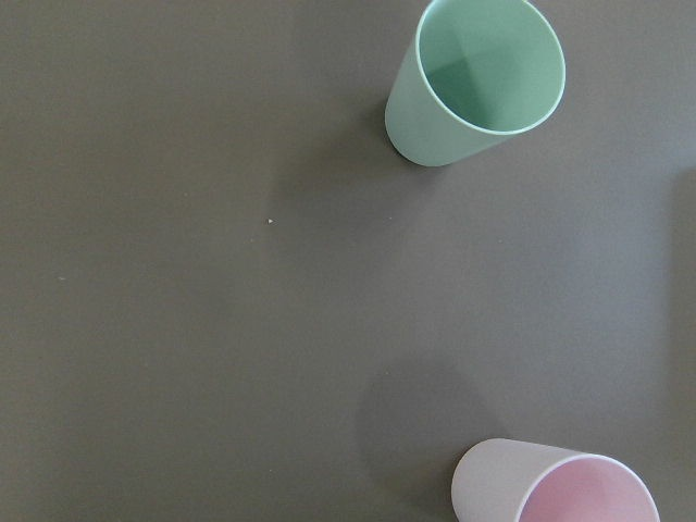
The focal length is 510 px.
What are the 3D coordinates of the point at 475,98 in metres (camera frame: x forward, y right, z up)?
(0.304, 0.077, 0.100)

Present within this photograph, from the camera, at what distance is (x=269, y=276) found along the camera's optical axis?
282 mm

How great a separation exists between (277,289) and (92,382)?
0.10m

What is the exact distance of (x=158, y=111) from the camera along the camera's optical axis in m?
0.28

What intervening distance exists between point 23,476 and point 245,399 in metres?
0.11

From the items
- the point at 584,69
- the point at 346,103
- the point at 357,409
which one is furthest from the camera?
the point at 584,69

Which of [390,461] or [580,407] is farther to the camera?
[580,407]

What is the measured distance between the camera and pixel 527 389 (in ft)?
1.02

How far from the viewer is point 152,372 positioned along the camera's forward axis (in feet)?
0.86

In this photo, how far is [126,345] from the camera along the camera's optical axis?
261 mm

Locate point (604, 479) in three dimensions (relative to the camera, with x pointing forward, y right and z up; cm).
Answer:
(24.9, 12.6, -10.6)

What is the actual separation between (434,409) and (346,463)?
59 millimetres

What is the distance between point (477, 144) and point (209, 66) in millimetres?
158

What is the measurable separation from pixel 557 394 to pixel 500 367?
42 mm

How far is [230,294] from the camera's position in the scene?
276mm

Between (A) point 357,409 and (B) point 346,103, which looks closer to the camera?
(A) point 357,409

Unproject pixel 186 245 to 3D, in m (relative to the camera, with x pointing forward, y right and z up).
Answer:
(0.274, -0.088, 0.010)

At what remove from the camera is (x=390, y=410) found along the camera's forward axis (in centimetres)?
28.9

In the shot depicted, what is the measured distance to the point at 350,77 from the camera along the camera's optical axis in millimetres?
308

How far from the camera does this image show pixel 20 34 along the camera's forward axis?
26.7cm

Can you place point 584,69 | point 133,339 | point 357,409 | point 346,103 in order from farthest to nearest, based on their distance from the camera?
point 584,69 → point 346,103 → point 357,409 → point 133,339

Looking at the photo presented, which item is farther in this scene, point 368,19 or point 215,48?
point 368,19

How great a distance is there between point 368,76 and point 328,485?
240mm
